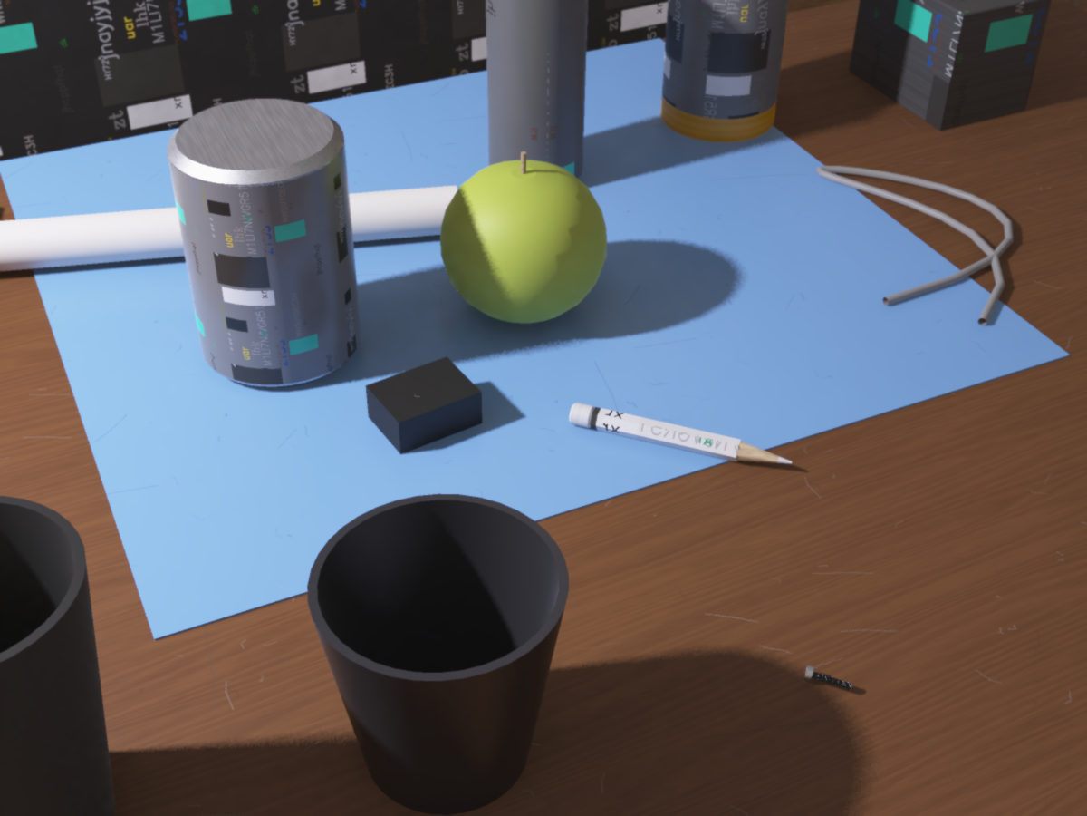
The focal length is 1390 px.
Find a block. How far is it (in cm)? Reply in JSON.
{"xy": [424, 404], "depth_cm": 59.2}
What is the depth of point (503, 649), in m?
0.47
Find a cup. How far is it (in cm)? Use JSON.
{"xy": [440, 618], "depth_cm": 47.7}
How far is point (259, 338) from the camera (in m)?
0.61
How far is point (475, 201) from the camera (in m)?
0.63
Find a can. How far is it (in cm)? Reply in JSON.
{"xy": [267, 240], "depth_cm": 57.7}
